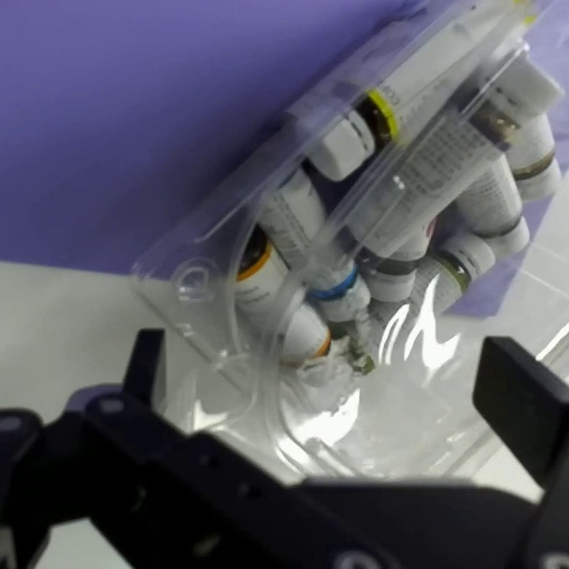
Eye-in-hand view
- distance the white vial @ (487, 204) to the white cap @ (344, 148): 3.9 inches.
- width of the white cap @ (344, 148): 0.8 inches.
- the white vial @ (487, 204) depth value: 9.5 inches.
